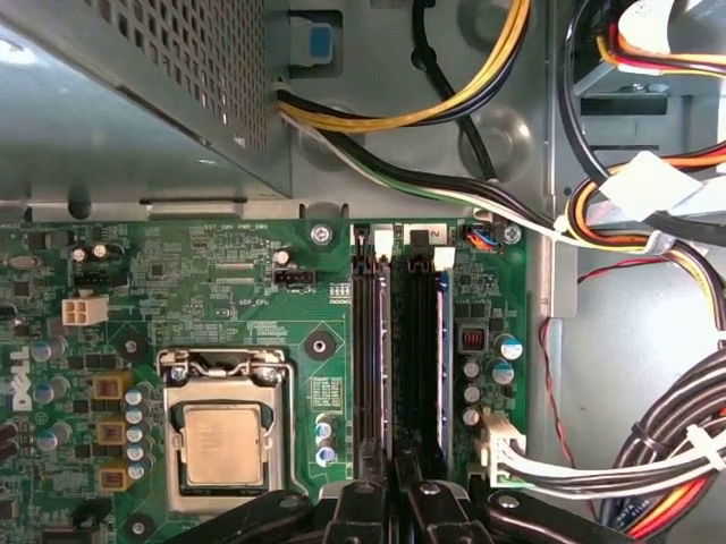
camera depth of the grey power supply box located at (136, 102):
6.4 cm
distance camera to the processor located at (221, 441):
17.5 cm
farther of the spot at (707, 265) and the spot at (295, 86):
The spot at (295, 86)
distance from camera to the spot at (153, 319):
17.8 cm
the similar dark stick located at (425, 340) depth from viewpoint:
16.2 cm
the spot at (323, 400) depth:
17.8 cm
